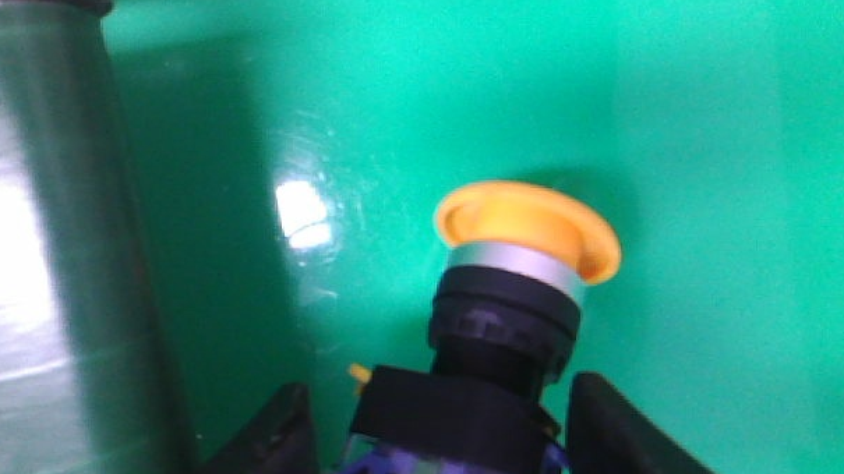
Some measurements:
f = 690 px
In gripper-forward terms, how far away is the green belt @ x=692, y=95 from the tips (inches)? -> About 3.0 in along the axis.
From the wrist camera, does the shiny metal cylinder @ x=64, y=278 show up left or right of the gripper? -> Confirmed: left.
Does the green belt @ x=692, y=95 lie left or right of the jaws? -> It's right for the green belt @ x=692, y=95.
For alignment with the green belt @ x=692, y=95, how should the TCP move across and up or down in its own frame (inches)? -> It's 2.4 in to the right and 1.8 in up.
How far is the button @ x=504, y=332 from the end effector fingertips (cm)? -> 1.9 cm away.
